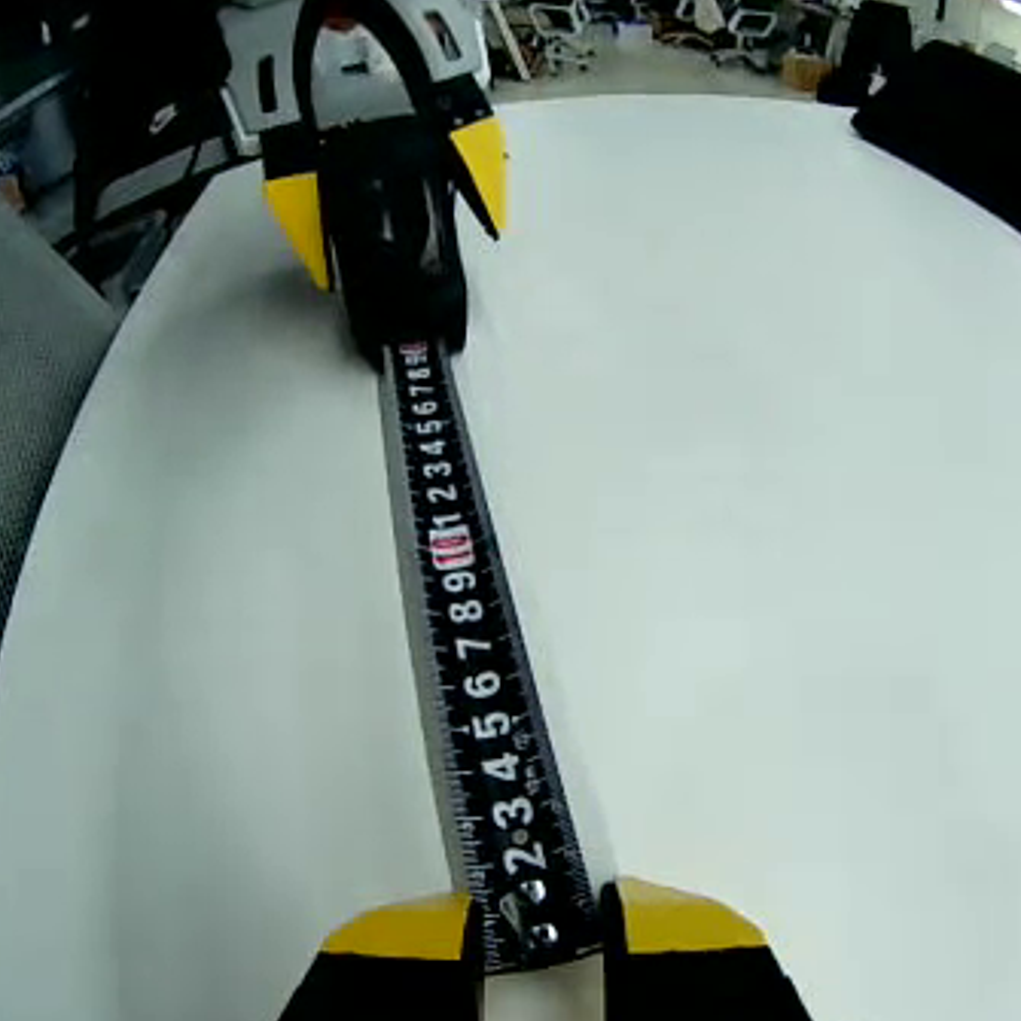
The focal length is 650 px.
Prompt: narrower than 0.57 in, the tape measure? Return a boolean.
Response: False

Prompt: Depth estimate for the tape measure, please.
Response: 5.0 in.

